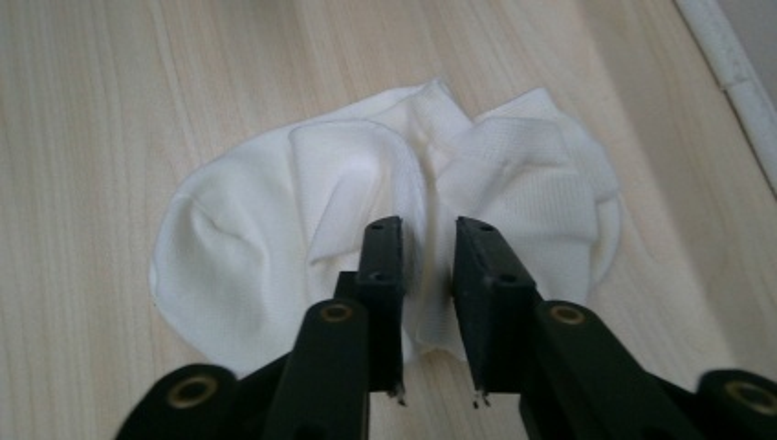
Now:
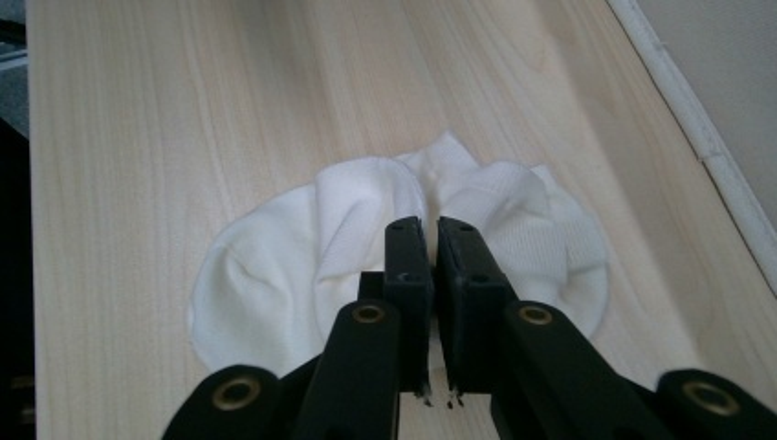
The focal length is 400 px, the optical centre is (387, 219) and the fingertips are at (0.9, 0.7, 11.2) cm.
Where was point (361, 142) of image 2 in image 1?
[339, 74]
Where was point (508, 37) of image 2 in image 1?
out of view
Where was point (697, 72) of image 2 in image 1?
out of view
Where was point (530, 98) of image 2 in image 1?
[530, 21]
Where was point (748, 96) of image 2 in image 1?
out of view
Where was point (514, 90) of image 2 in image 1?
[511, 13]
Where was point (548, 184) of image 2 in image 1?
[548, 108]
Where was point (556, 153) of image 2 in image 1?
[557, 83]
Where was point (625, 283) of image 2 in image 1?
[629, 225]
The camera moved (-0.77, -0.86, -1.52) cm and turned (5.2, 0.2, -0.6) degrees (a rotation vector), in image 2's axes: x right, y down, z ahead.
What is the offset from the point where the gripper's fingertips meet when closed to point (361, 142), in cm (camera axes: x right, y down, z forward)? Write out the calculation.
Same point in image 1: (339, 74)
Lens distortion: small
Corrected for the turn = (339, 74) rotated by (-5.2, -0.2, 0.6) degrees = (340, 113)
Disparity in y = 113 - 142 = -29 px
Pixels from centre = 113 - 219 = -106 px
Depth = (focal length · move down - pixels from centre · move ahead) / disparity = (400 · (-0.86) - (-106) · (-1.52)) / (-29) = (-344 - 161.12) / (-29) = -505.12 / (-29) = 17.4 cm
Right of the camera = (x - centre x) · depth / focal length = (361 - 387) · 17.4 / 400 = -1.1 cm
Down from the camera = (y - centre y) · depth / focal length = (142 - 219) · 17.4 / 400 = -3.3 cm
Offset = (right, down, depth) - fingertips = (-1.1, -3.3, 17.4) - (0.9, 0.7, 11.2) = (-2.0, -4.0, 6.2) cm
Between the fingers? no
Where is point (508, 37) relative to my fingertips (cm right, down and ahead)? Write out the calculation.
Same point in image 1: out of view, so can't triangulate
Depth ≈ 19.1 cm
Right of the camera = (x - centre x) · depth / focal length = (508 - 387) · 19.1 / 400 = 5.8 cm
Down from the camera = (y - centre y) · depth / focal length = (37 - 219) · 19.1 / 400 = -8.7 cm
Offset = (right, down, depth) - fingertips = (5.8, -8.7, 19.1) - (0.9, 0.7, 11.2) = (4.9, -9.4, 7.9) cm
Between the fingers? no
